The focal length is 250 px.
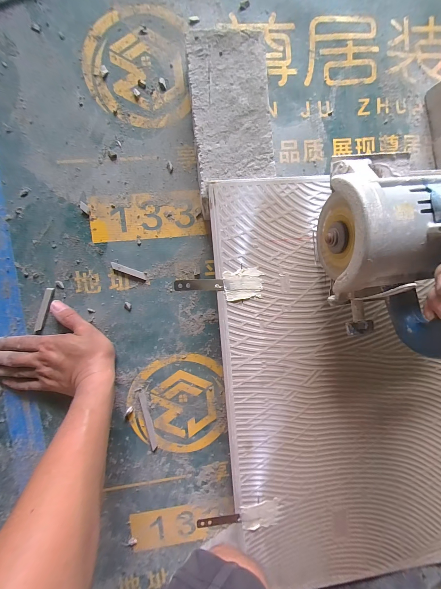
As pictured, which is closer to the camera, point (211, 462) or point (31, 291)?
point (31, 291)

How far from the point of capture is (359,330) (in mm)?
273

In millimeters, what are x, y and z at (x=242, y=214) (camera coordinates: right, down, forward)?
(29, -104, 320)

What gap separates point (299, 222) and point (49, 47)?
0.41 meters

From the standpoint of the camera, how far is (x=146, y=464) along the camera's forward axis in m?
0.38

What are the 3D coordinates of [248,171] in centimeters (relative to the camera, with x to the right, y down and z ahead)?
(3.7, -16.2, 32.6)

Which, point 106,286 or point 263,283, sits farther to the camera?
point 106,286

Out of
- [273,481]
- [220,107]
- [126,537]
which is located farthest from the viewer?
[126,537]

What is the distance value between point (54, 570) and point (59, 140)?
0.45 meters

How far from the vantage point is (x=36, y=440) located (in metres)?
0.36

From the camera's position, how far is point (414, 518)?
14.88 inches

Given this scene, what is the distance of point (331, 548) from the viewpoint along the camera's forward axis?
367mm

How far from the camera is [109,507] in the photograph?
38.2 centimetres

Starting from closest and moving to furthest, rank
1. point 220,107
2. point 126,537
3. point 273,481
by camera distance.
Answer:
point 220,107 → point 273,481 → point 126,537

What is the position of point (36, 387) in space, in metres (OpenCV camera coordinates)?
(-0.257, 0.131, 0.346)

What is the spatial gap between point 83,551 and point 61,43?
0.57 m

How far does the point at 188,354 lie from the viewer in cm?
38.3

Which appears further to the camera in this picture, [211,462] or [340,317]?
[211,462]

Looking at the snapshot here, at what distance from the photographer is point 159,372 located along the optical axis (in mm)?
379

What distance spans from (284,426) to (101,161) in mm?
455

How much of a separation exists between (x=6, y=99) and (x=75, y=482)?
469 mm

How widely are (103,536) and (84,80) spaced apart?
2.186 ft

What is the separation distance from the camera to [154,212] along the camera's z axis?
0.36m
